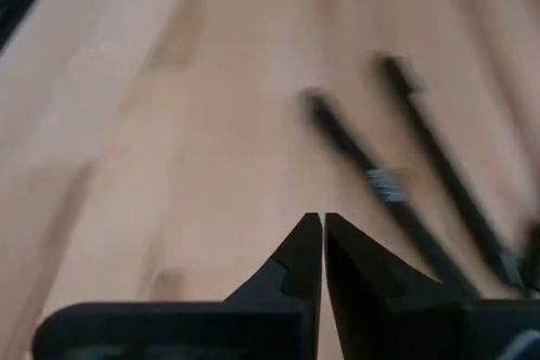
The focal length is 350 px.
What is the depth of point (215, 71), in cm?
22.0
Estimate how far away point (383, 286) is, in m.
0.062
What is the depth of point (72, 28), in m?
0.250
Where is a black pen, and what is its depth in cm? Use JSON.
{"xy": [501, 261], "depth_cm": 14.5}
